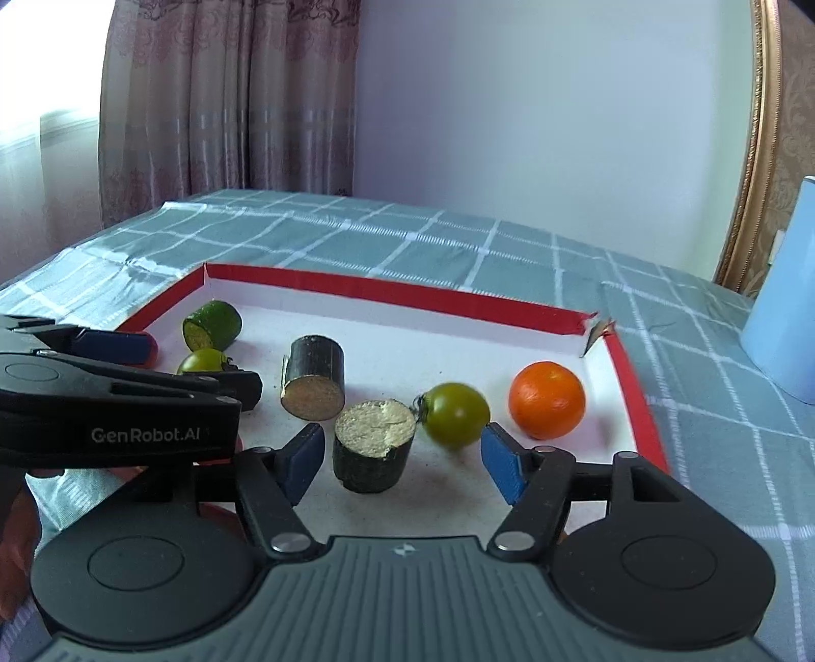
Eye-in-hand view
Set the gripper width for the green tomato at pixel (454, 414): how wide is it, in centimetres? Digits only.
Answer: 3.2
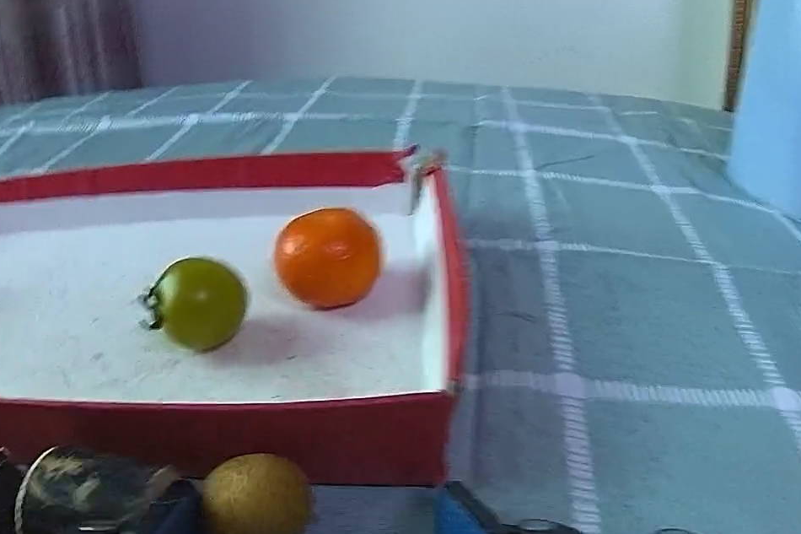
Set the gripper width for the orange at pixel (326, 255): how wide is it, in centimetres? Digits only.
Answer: 4.3
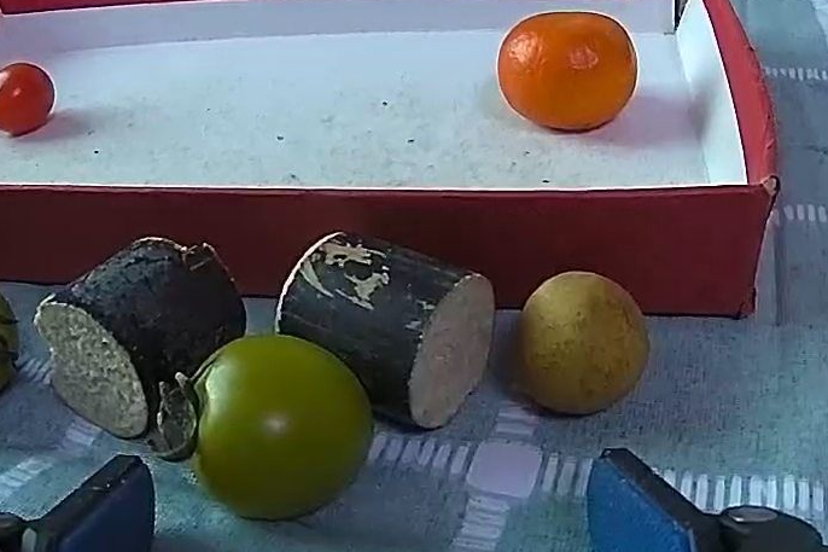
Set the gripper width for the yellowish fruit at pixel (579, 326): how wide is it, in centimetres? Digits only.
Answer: 2.7
